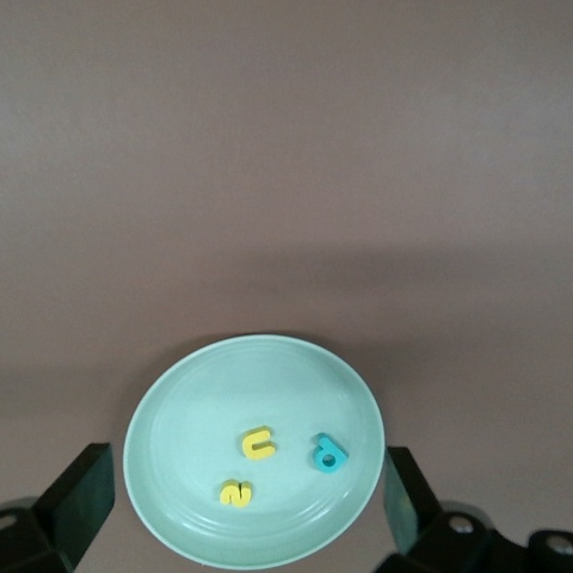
(1) You're trying to reach the blue plate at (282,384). Move left or right?
Solution: Right.
(2) Along the approach direction, how far is the blue plate past the fingertips? Roughly is fine. Say it as you would aloud.
Solution: One hundred ninety-six millimetres.
